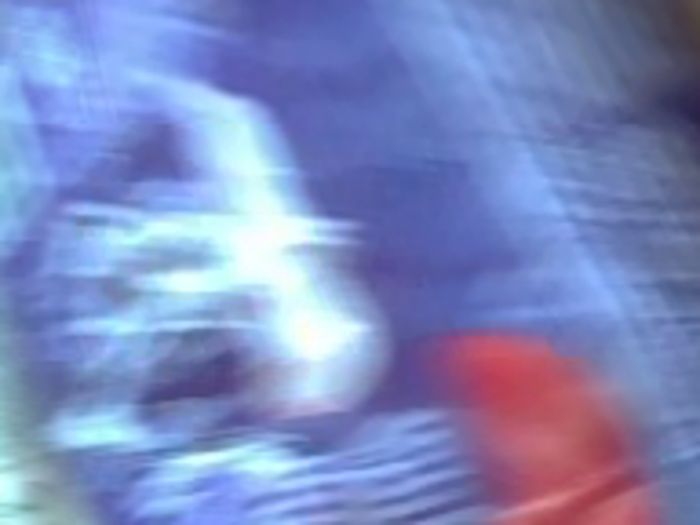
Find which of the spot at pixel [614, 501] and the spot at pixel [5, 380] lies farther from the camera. spot at pixel [5, 380]
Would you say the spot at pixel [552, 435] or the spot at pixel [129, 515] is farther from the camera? spot at pixel [129, 515]
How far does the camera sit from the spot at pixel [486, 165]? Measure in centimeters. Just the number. 10.5
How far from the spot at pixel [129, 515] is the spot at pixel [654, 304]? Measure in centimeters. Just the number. 8.2
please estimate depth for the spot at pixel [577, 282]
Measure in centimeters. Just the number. 10.3
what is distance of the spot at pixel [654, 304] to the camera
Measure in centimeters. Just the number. 10.1
